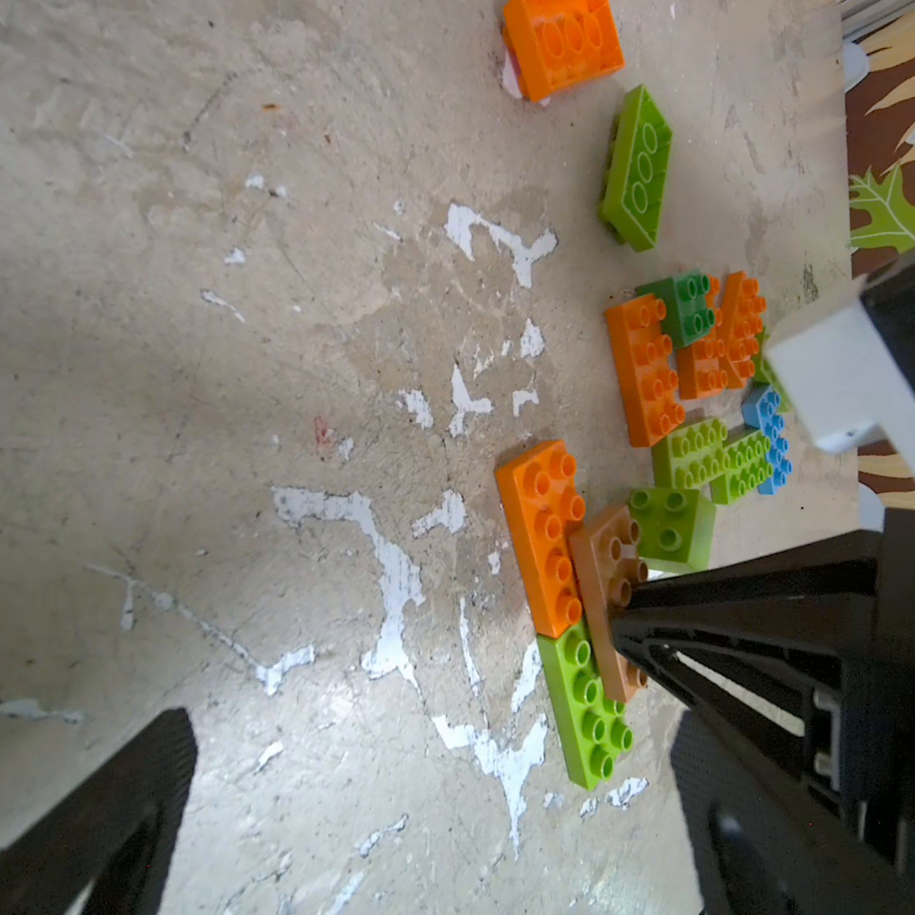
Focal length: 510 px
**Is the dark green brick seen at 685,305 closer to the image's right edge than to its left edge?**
yes

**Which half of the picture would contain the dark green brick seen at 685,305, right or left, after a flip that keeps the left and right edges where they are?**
right

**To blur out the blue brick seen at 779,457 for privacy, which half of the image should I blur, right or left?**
right

